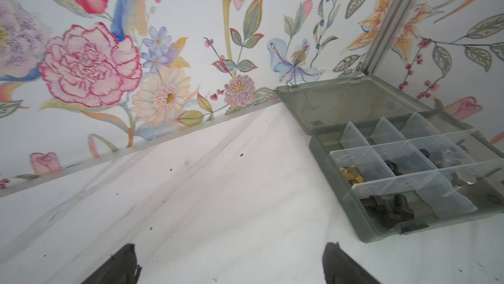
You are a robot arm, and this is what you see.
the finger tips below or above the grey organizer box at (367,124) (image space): below
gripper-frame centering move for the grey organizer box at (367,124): right by 28.1 centimeters, then down by 5.0 centimeters
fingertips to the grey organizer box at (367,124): 41.7 centimeters
